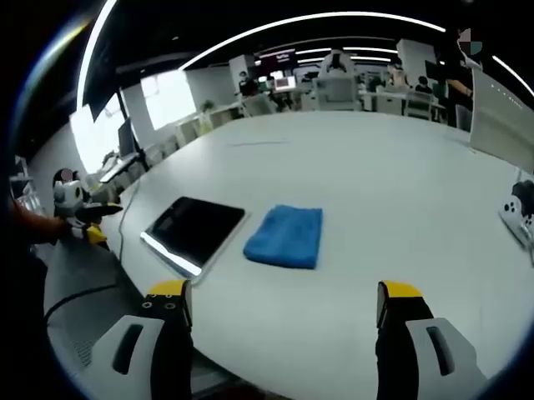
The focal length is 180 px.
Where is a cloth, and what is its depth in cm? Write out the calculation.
Position in the image: (286, 237)
Opposite edges: (253, 233), (319, 239)
Span in the image = √((319 − 253)² + (239 − 233)²) = 66 px
Physical span ≈ 9.3 cm
Distance from the camera = focal length × physical span / span in the image = 180 × 9.3 / 66 = 25.4 cm
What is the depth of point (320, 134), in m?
0.585
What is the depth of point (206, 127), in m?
3.486
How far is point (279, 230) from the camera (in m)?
0.246
